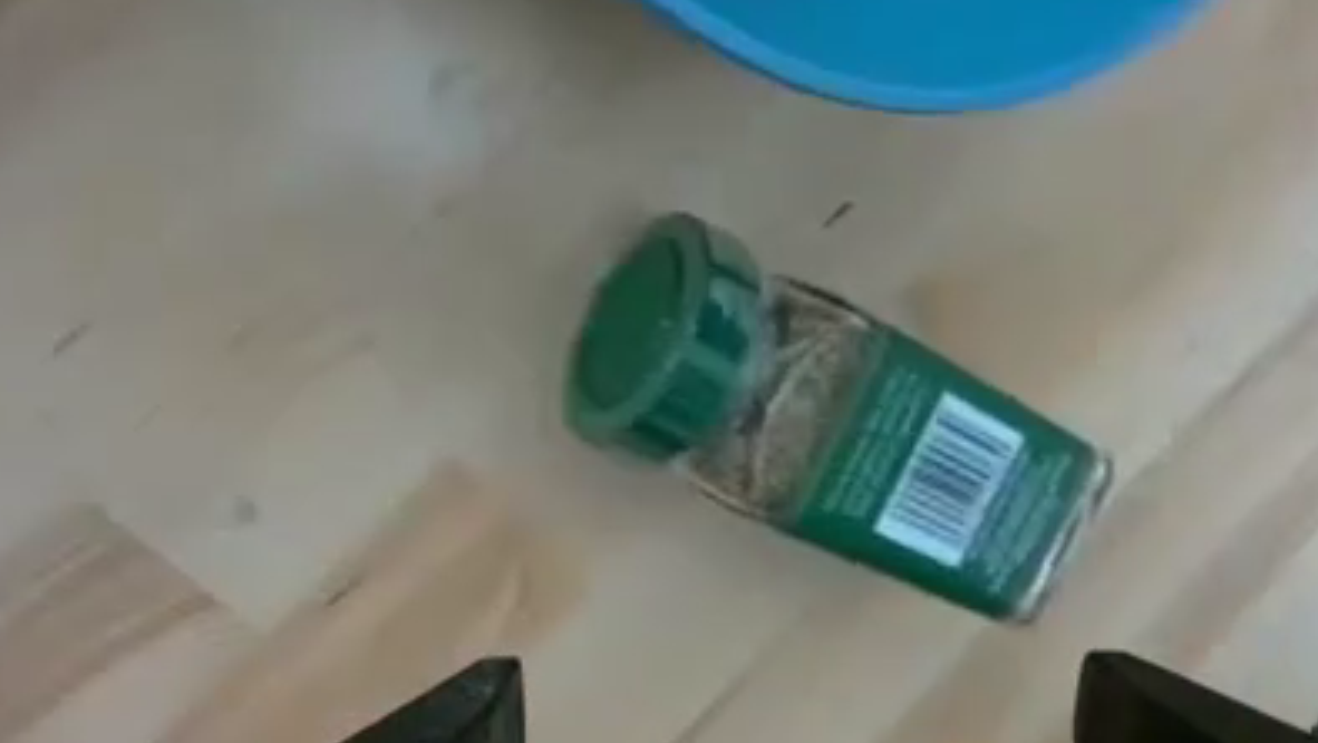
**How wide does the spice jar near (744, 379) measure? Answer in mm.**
Around 40 mm, I'd say.

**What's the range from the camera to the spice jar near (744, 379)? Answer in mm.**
Around 185 mm.

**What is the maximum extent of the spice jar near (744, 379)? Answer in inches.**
About 4.3 in.

